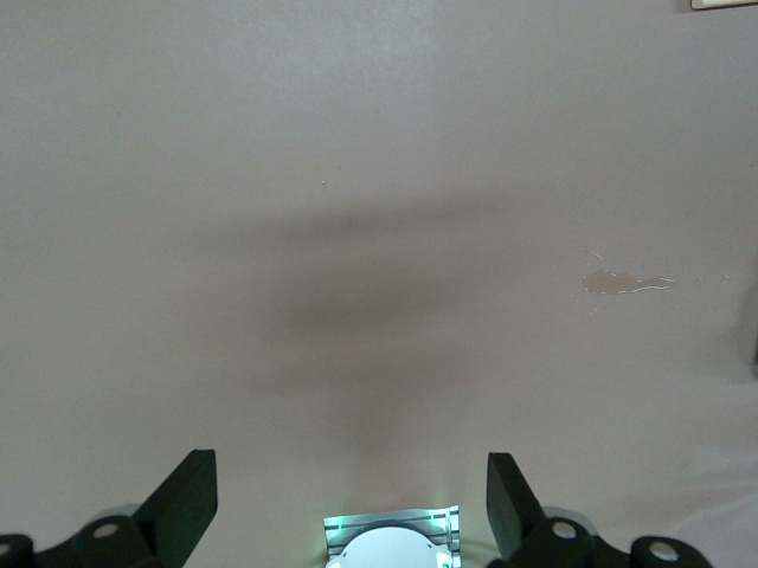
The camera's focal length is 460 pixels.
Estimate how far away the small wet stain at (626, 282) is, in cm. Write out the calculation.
Actual size: about 11.1 cm
Opposite edges: (583, 282), (673, 282)
Size in the image = 673 - 583 = 90 px
Depth = focal length * actual size / size in the image = 460 * 11.1 / 90 = 56.7 cm
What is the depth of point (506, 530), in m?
0.125
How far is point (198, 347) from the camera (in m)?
0.542
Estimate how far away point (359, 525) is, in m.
0.659
